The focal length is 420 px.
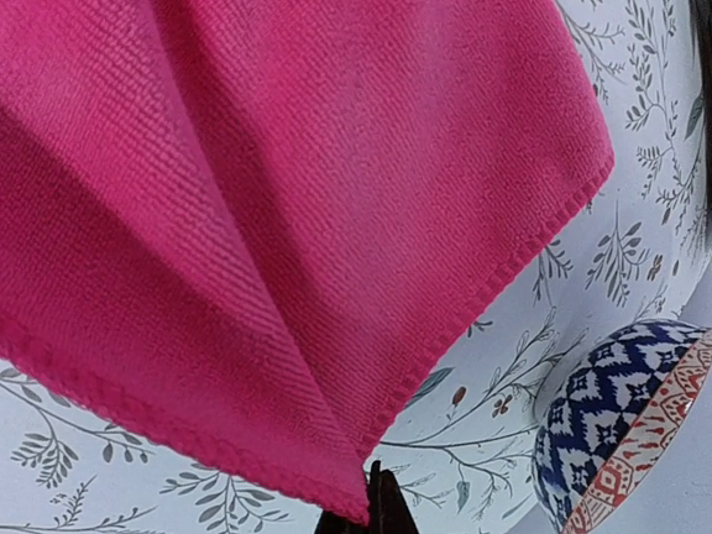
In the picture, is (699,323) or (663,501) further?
(699,323)

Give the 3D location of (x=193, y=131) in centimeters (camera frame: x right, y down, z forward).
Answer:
(-2.9, -2.4, 6.9)

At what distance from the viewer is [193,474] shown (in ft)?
0.358

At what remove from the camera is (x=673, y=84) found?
14.6cm

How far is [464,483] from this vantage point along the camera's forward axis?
184 mm

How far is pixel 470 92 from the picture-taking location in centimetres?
9.5

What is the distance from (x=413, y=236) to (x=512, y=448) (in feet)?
0.492

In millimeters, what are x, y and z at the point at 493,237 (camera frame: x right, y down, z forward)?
(37, -8, 109)

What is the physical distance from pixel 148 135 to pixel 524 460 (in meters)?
0.235

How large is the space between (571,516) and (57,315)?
0.167m

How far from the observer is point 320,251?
0.090 meters

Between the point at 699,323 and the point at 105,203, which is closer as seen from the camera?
the point at 105,203

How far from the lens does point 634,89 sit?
13.3 cm

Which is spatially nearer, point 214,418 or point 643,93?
point 214,418

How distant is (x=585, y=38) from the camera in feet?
0.369

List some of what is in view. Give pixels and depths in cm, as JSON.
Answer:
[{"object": "patterned bowl", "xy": [624, 423], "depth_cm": 11.3}]

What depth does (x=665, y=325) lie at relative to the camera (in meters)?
0.135

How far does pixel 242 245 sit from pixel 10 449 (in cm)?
9.0
